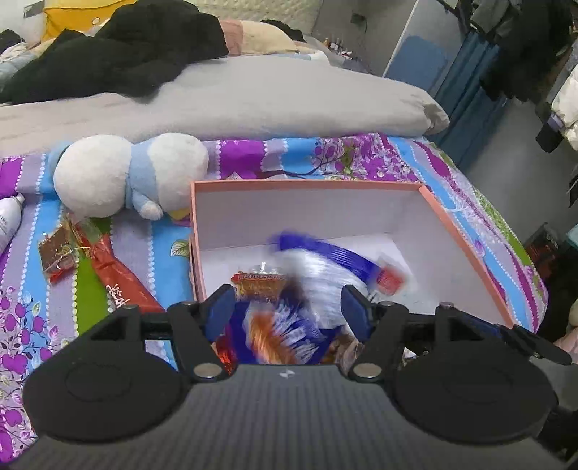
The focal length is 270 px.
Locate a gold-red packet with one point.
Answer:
[60,253]

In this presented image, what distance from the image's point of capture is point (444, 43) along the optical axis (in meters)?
1.463

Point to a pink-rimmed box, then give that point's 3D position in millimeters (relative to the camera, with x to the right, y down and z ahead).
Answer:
[307, 184], at (22, -48, 308)

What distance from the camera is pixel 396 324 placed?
85 millimetres

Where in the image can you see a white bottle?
[9,221]

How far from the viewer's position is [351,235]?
1.383 ft

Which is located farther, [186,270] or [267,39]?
[267,39]

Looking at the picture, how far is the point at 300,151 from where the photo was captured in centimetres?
47.2

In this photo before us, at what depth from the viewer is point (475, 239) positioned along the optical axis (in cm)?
53.4

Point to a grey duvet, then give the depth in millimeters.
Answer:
[253,98], 533 millimeters

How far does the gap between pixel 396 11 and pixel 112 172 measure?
198.0cm

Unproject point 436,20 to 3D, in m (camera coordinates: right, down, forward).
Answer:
(1.048, -1.461, 1.274)

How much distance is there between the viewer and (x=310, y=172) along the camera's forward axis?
1.652 feet

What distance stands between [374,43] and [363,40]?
11.4 cm

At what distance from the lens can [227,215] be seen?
0.302 m

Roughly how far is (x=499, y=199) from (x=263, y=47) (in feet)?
6.927

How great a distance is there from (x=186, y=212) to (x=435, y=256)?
14.60 inches

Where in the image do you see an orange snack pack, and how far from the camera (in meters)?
(258, 284), 0.320 meters

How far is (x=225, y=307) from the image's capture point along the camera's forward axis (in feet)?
0.386

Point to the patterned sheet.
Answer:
(33, 311)

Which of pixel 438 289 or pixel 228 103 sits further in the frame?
pixel 228 103

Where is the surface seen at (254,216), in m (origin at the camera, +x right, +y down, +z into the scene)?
(-0.040, -0.013, 0.318)

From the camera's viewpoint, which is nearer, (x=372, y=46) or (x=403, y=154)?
(x=403, y=154)
